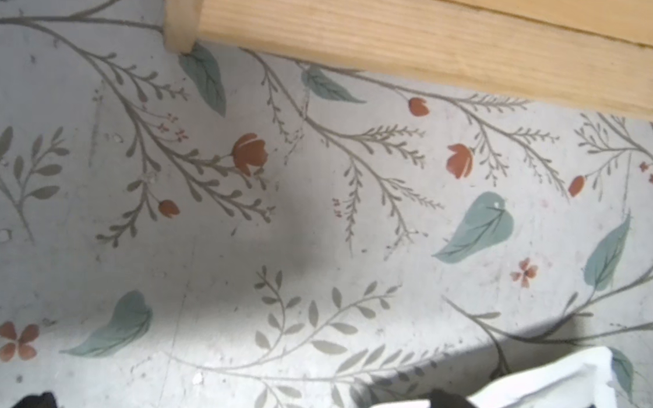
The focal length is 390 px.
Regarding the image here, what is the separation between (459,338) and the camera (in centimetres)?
16.0

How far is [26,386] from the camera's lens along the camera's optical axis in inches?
3.99

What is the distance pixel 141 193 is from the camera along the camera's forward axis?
0.362 ft

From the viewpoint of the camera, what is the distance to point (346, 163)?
13.7 centimetres

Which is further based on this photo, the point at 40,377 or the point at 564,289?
the point at 564,289

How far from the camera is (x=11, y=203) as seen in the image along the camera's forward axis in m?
0.096

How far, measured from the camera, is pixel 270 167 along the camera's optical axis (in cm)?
12.6

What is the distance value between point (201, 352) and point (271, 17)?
0.315ft

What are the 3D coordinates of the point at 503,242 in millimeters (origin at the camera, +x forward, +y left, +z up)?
(165, -62, -13)

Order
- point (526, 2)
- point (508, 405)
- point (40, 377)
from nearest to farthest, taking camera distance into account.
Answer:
point (40, 377), point (526, 2), point (508, 405)

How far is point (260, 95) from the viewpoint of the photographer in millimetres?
123

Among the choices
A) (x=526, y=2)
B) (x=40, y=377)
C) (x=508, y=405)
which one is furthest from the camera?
(x=508, y=405)

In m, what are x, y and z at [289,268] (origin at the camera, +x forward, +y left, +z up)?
(0.131, 0.013, -0.020)

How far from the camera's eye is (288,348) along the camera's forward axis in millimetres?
133

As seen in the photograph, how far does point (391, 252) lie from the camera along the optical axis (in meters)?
0.146

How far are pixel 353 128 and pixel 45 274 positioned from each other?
10.6 cm

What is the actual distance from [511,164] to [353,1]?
89mm

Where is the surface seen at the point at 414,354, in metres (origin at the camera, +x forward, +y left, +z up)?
(0.153, -0.029, -0.050)

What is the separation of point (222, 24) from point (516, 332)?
0.150m

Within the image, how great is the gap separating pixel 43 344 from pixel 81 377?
0.015m

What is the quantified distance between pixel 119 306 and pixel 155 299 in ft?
0.036

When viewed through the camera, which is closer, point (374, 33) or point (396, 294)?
point (374, 33)

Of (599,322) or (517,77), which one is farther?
(599,322)
